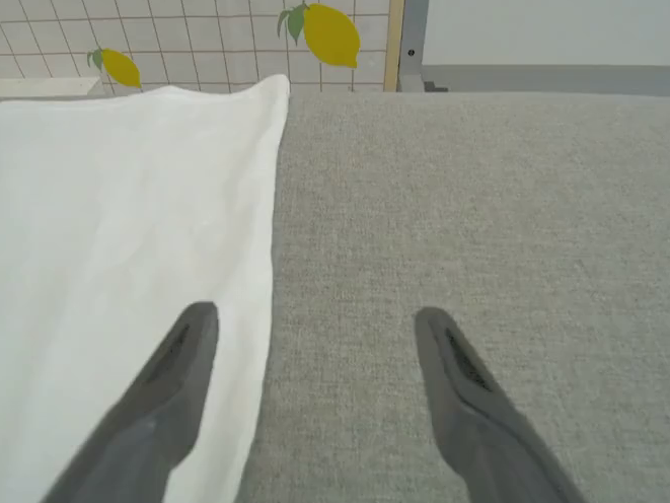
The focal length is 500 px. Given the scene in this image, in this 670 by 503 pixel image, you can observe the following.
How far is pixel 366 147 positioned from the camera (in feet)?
0.794

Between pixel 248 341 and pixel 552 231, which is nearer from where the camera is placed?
pixel 248 341

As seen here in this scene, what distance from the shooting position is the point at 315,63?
78.3 cm

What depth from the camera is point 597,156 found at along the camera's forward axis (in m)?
0.243

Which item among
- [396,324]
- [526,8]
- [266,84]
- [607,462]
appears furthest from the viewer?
[526,8]

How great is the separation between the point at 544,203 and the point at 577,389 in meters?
0.089

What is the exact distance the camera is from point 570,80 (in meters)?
0.970

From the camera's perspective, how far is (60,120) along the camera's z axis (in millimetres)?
264

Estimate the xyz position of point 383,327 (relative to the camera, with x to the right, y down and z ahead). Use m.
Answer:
(0.016, 0.024, 0.160)

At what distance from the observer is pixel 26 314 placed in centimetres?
16.0

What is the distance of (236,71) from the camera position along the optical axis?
0.793m

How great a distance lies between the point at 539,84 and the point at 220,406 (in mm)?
1004

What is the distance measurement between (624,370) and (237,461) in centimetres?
11.6

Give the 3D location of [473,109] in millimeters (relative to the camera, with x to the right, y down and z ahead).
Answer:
(75, -77, 280)

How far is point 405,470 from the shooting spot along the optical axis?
12.7cm

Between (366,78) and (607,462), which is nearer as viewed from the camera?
(607,462)

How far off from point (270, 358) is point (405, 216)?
0.085 meters

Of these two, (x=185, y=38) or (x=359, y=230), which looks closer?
(x=359, y=230)

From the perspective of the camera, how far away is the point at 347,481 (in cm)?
12.5

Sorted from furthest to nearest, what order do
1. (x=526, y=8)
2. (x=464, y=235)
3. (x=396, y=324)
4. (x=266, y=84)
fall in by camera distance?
(x=526, y=8) → (x=266, y=84) → (x=464, y=235) → (x=396, y=324)

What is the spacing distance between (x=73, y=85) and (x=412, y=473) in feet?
2.821

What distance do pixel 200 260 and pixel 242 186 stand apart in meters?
0.046

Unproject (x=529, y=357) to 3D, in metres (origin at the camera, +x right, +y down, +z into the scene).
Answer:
(0.059, 0.032, 0.154)
